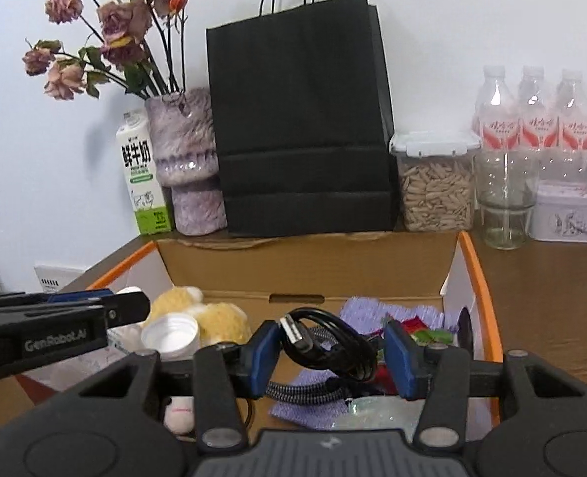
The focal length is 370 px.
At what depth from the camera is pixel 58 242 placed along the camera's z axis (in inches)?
39.72

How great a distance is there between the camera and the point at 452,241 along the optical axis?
30.7 centimetres

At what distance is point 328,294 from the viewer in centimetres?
36.9

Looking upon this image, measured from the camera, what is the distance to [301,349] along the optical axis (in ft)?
0.443

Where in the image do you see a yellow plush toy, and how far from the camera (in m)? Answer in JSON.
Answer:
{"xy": [212, 315], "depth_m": 0.267}

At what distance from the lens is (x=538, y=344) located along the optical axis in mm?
245

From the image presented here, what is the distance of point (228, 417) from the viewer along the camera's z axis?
64 millimetres

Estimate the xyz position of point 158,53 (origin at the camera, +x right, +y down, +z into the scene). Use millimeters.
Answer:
(-239, -315, 550)

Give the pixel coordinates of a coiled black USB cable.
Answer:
[327, 345]

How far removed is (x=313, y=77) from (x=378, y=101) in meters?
0.093

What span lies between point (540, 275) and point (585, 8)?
0.432m

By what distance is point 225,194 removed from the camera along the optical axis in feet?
1.863

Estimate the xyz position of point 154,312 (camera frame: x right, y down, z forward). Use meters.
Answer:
(-0.117, 0.061, 0.291)

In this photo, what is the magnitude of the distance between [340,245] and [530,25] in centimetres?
44.9

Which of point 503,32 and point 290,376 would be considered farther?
point 503,32

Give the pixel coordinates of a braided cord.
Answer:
(302,390)

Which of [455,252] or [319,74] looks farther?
[319,74]

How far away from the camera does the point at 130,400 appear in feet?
0.215

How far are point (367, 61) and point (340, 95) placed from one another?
0.057m

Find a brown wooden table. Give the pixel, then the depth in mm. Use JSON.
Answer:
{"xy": [580, 330], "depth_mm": 241}

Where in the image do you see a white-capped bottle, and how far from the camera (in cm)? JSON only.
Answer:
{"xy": [170, 335], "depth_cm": 22.7}

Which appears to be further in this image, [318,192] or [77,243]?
[77,243]
